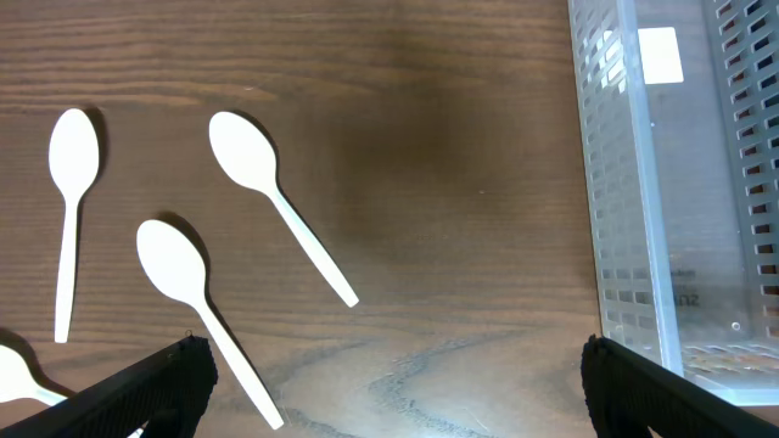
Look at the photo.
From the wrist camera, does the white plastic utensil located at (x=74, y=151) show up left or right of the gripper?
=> Left
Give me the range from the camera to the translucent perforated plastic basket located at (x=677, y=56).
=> Around 29.6 cm
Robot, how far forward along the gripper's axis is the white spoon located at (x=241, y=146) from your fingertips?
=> Around 21.7 cm
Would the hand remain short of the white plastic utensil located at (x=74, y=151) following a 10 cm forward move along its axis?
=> Yes
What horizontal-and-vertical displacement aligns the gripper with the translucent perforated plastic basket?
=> Right: 21.5 cm, up: 5.3 cm
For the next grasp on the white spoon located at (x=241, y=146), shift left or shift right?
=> Left
